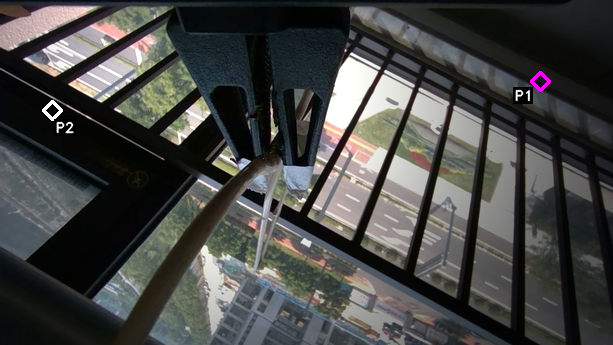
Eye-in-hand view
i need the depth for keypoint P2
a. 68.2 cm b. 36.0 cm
a
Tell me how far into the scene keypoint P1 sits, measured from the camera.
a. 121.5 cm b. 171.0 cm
a
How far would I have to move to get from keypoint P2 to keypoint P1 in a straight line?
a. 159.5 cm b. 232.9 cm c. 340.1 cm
a
